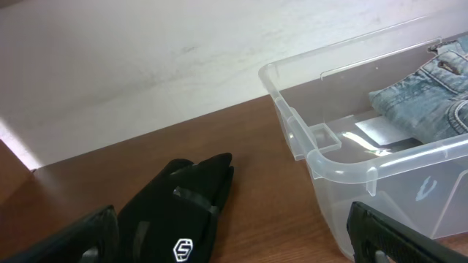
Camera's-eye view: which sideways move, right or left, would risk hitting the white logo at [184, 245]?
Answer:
Left
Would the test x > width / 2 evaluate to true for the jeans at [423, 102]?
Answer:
Yes
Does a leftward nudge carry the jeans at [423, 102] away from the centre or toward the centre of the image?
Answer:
Toward the centre
